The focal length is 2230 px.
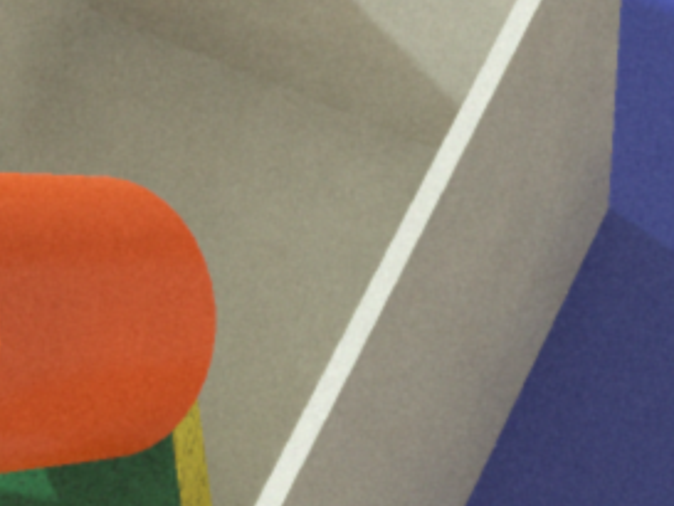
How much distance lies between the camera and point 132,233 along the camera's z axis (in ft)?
1.83

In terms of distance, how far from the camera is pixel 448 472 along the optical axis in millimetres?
661

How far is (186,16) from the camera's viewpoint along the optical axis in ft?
2.51

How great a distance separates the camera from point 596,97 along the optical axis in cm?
65.2
